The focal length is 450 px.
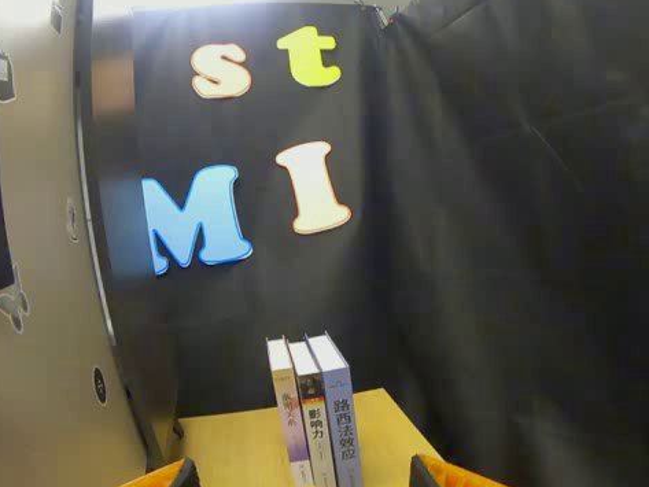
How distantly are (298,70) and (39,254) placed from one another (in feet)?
3.486

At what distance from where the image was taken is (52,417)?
24.7 cm

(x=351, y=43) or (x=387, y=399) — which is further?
(x=351, y=43)

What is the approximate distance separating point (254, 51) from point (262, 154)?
389 mm

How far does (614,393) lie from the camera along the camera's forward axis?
1.819 feet

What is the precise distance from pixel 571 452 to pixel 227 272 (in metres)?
0.880

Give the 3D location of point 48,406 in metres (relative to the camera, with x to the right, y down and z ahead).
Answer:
(-0.197, 0.131, 0.246)

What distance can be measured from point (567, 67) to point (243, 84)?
84.4cm

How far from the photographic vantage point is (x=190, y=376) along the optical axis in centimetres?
99.3

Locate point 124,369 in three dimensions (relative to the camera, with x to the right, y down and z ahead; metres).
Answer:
(-0.239, 0.170, 0.462)

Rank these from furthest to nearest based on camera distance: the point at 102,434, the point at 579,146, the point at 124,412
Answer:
the point at 579,146, the point at 124,412, the point at 102,434

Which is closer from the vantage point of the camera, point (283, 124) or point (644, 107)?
point (644, 107)

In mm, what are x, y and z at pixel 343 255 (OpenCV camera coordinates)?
(49, 35, 1087)

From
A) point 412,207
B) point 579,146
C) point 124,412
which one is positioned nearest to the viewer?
point 124,412

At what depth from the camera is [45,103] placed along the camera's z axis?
1.074ft

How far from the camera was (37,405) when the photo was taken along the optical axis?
227 millimetres

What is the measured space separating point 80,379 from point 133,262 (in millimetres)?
279

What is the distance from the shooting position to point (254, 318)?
40.78 inches

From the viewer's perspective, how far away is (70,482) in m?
0.231

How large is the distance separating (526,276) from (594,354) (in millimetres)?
215

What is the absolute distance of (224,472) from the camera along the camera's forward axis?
0.590 meters

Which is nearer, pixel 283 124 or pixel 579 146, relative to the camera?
pixel 579 146

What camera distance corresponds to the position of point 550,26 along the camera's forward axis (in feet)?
2.025
